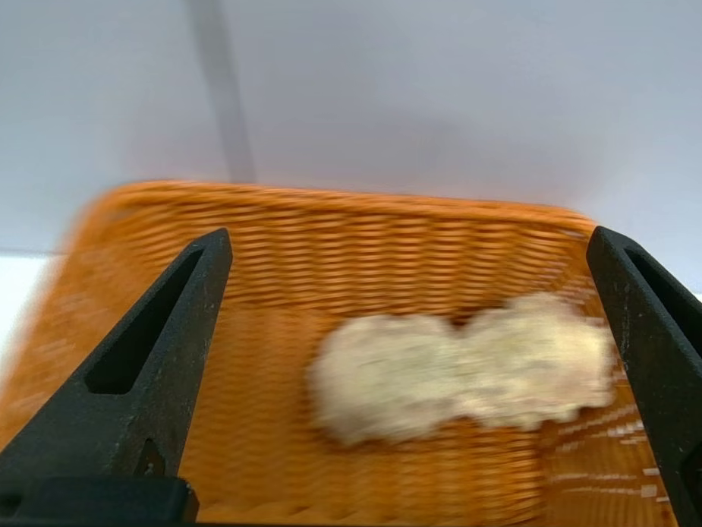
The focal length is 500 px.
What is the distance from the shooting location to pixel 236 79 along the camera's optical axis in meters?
0.232

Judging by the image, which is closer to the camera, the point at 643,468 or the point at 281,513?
the point at 643,468

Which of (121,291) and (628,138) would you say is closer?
(628,138)

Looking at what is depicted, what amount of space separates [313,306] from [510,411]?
0.473ft

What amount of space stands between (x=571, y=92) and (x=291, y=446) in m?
0.232

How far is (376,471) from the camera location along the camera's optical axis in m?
0.269

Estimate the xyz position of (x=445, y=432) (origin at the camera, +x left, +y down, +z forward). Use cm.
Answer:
(-5.4, 9.7, 28.0)

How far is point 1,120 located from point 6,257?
0.461ft

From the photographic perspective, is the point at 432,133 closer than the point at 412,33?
No

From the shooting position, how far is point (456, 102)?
23.5 centimetres

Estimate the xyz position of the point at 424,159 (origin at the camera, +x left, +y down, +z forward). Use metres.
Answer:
(-0.040, -0.056, 0.266)

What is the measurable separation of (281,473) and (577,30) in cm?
25.7

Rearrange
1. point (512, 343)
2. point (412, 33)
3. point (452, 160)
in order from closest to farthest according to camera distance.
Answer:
1. point (412, 33)
2. point (512, 343)
3. point (452, 160)

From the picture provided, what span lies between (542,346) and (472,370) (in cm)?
3.6

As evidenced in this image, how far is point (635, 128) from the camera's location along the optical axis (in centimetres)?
24.0

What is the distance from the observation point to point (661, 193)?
0.276 m

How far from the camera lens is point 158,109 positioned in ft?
0.820

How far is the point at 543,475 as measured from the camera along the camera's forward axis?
0.872 ft

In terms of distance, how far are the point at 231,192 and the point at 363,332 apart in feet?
0.352

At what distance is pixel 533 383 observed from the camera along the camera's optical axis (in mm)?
234

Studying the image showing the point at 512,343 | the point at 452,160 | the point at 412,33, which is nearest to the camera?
the point at 412,33

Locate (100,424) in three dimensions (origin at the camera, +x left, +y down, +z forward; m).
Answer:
(0.037, 0.024, 0.073)

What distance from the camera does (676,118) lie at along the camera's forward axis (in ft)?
0.765
